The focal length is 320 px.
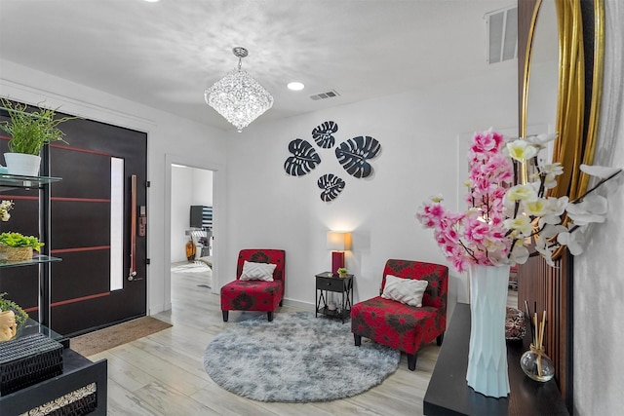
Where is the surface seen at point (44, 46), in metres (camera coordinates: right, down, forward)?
(-2.24, -1.36, 2.64)

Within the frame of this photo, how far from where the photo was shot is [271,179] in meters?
4.76

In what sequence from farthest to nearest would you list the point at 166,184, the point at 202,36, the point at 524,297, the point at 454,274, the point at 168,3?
the point at 166,184, the point at 454,274, the point at 202,36, the point at 168,3, the point at 524,297

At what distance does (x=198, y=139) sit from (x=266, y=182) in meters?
1.22

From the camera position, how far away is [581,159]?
26.0 inches

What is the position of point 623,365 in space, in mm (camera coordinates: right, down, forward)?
(526, 267, 532)

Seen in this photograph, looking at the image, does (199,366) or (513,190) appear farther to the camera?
(199,366)

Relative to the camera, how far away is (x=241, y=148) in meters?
5.09

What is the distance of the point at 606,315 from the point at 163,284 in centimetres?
459

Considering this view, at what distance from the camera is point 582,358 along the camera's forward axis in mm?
719

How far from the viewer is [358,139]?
3.98 metres

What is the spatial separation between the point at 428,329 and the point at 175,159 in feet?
12.5

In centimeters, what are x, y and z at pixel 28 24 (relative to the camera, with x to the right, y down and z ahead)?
(-211, -136, 235)

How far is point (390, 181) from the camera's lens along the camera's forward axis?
3.77 m

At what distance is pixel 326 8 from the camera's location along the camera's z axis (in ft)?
7.01

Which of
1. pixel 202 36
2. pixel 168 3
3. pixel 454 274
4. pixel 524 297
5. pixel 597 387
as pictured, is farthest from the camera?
pixel 454 274

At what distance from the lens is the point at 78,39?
253cm

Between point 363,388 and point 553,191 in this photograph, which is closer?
point 553,191

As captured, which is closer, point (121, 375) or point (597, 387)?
point (597, 387)

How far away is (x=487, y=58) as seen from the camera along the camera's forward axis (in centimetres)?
279

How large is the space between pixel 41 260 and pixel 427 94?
3611mm

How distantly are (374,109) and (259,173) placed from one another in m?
1.99

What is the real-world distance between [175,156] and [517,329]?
14.4 ft
